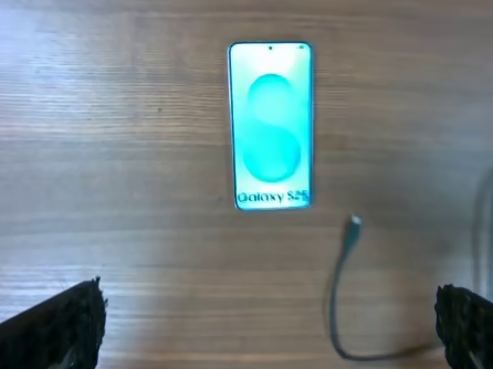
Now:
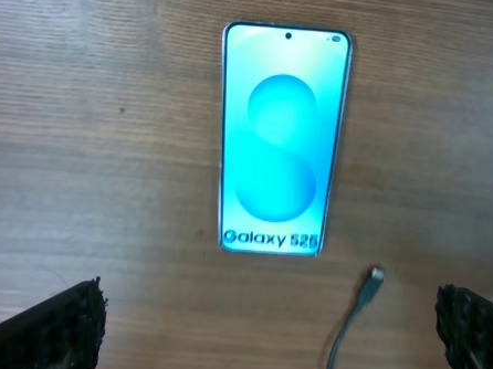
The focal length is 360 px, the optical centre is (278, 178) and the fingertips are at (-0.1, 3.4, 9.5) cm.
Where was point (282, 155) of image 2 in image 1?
[275, 131]
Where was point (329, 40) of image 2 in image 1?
[297, 48]
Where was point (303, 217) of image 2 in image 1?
[294, 176]
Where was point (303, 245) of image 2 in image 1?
[298, 199]
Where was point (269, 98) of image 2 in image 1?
[261, 91]
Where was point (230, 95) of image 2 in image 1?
[235, 92]
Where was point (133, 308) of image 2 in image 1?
[166, 271]
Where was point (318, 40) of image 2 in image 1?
[290, 49]
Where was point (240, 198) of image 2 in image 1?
[248, 167]
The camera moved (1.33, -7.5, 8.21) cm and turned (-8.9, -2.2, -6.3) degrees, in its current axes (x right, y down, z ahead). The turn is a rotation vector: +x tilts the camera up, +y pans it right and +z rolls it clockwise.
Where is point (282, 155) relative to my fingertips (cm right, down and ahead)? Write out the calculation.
In image 1: (275, 131)
Lens distortion: small
Corrected for the turn = (275, 131) rotated by (8.9, 2.2, 6.3) degrees = (297, 73)
Disparity in y = 73 - 155 = -82 px
Pixels from centre = 73 - 178 = -105 px
Depth = (focal length * move down - pixels from centre * move ahead) / disparity = (360 * (-7.5) - (-105) * 8.21) / (-82) = (-2700 - (-862.05)) / (-82) = -1837.95 / (-82) = 22.4 cm
Right of the camera = (x - centre x) * depth / focal length = (282 - 278) * 22.4 / 360 = 0.2 cm
Down from the camera = (y - centre y) * depth / focal length = (155 - 178) * 22.4 / 360 = -1.4 cm
From the fingertips = (right, down, depth) - fingertips = (0.2, -1.4, 22.4) - (-0.1, 3.4, 9.5) = (0.3, -4.8, 12.9) cm
If I closed now, would that point be between the fingertips? no
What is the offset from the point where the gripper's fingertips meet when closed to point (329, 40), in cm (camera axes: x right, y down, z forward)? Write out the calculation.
In image 1: (297, 48)
Lens distortion: small
Corrected for the turn = (297, 48) rotated by (8.9, 2.2, 6.3) degrees = (331, -16)
Disparity in y = -16 - 40 = -56 px
Pixels from centre = -16 - 178 = -194 px
Depth = (focal length * move down - pixels from centre * move ahead) / disparity = (360 * (-7.5) - (-194) * 8.21) / (-56) = (-2700 - (-1592.74)) / (-56) = -1107.26 / (-56) = 19.8 cm
Right of the camera = (x - centre x) * depth / focal length = (329 - 278) * 19.8 / 360 = 2.8 cm
Down from the camera = (y - centre y) * depth / focal length = (40 - 178) * 19.8 / 360 = -7.6 cm
From the fingertips = (right, down, depth) - fingertips = (2.8, -7.6, 19.8) - (-0.1, 3.4, 9.5) = (2.9, -11.0, 10.3) cm
If I closed now, would that point be between the fingertips? no
